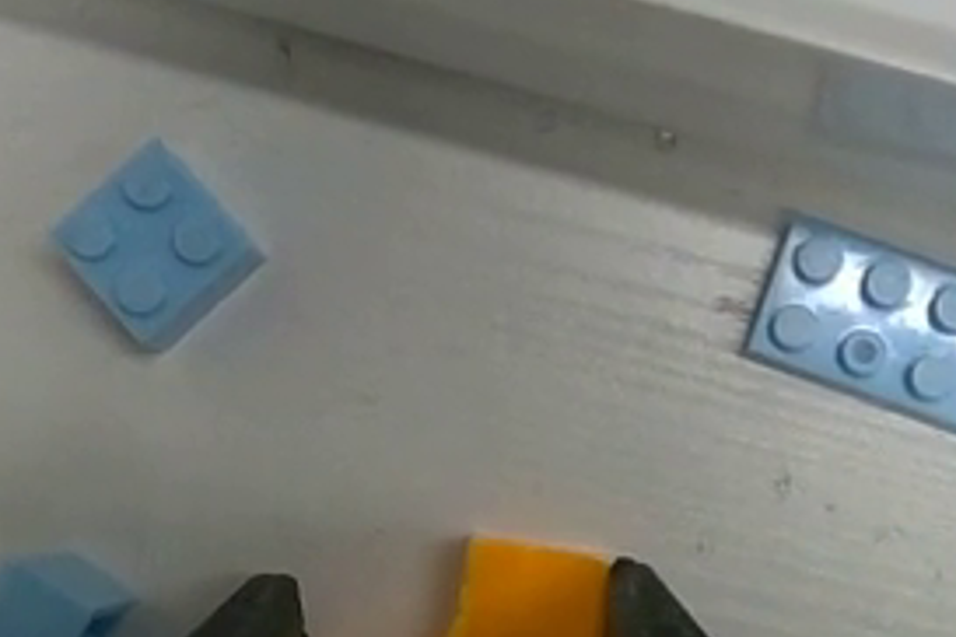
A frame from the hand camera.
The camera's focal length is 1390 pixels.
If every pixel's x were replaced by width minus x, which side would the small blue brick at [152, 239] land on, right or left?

right

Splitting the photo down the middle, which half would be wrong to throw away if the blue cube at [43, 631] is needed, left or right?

left

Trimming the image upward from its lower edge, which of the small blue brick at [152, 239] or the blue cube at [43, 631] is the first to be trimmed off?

the blue cube

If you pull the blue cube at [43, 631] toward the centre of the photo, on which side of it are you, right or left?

right

